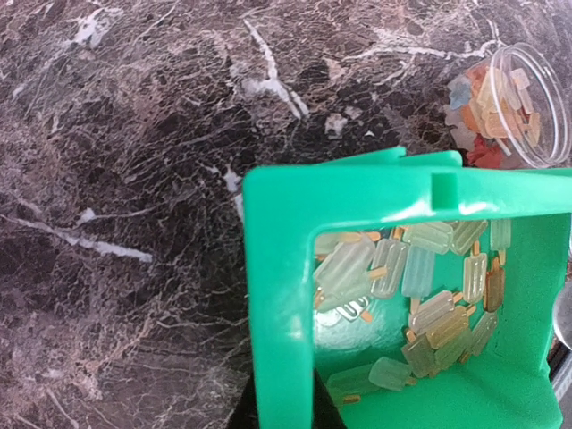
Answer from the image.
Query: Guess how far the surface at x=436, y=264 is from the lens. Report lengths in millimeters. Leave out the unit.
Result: 136
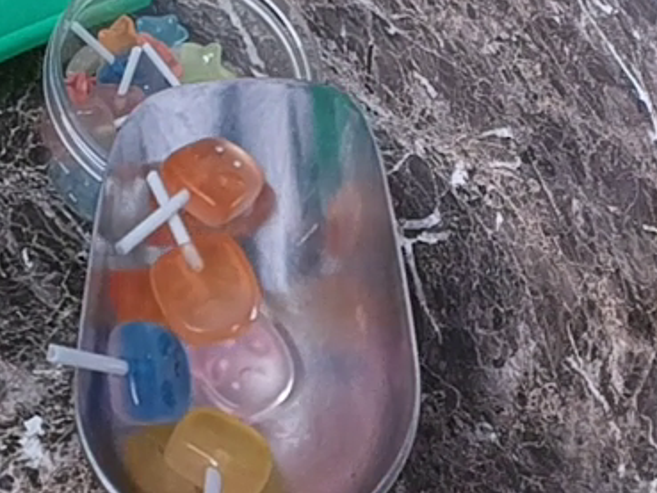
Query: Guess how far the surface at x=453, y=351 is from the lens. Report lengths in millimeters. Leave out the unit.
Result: 268
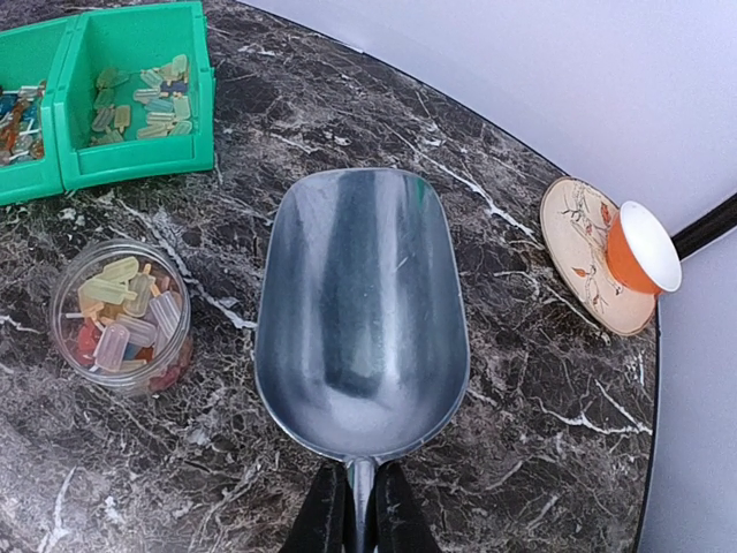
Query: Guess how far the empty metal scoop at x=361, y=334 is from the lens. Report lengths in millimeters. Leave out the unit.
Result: 115
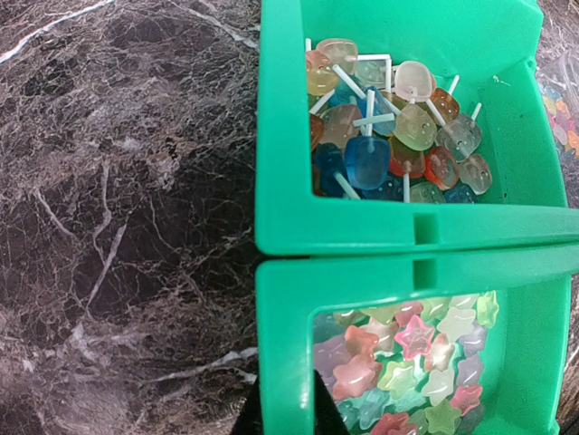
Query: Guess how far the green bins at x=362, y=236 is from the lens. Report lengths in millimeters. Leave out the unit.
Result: 57
